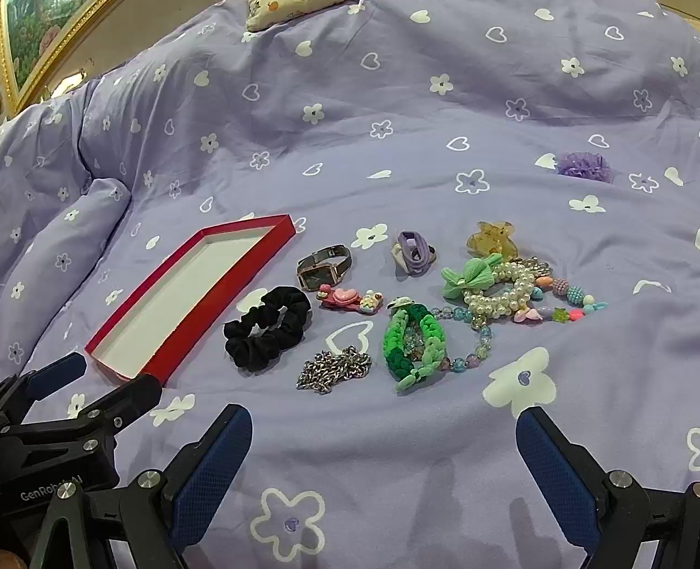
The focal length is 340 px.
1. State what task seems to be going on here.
A gripper seems to be about to sort or pick up small accessories, perhaps to put them in the open box.
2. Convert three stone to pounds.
42 pounds
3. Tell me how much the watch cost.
Can't tell from the photo.
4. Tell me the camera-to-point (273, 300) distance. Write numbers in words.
thirty centimetres
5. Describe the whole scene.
Assorted accessories, including a watch, a black scrunchie, a silver chain and beaded jewellery, lie on a purple sheet printed with flowers and hearts. An open red-edged box with a white inside sits to their left. Dark gripper jaws with blue pads reach in from the bottom of the view.
